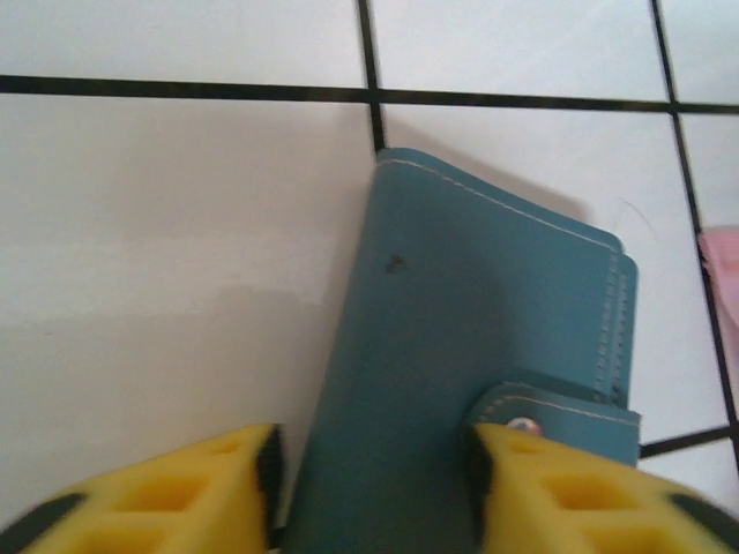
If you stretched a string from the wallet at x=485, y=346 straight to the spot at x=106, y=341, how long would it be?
about 77 millimetres
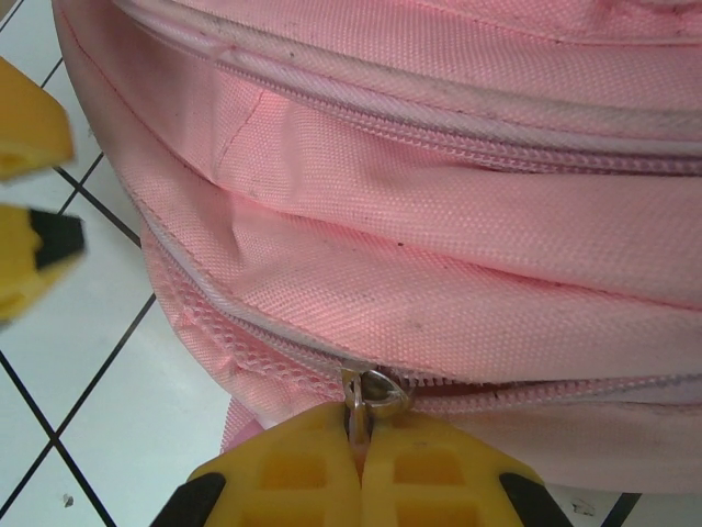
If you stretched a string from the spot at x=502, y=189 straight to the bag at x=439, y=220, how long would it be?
about 15 millimetres
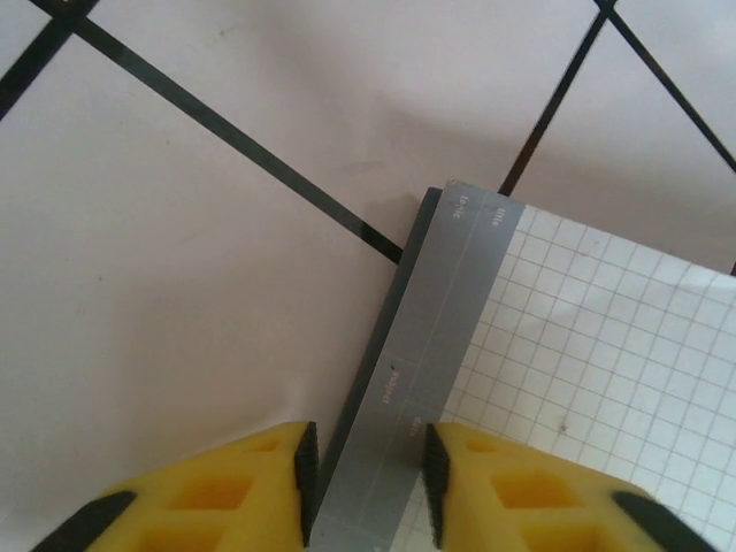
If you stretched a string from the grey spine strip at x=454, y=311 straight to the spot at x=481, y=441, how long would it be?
about 27 millimetres
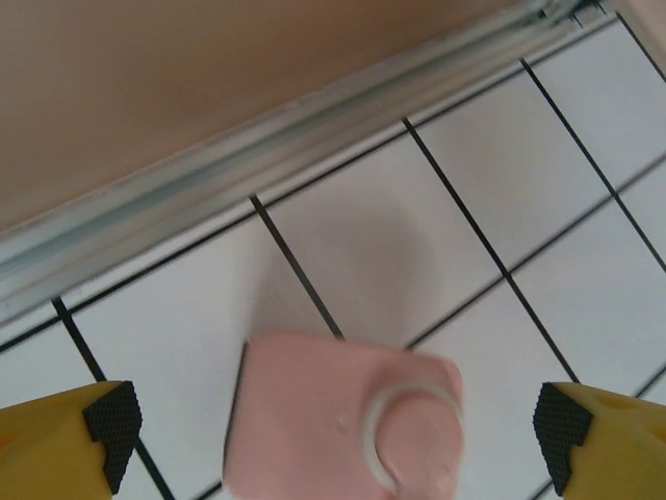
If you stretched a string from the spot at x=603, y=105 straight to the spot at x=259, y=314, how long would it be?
about 263 millimetres
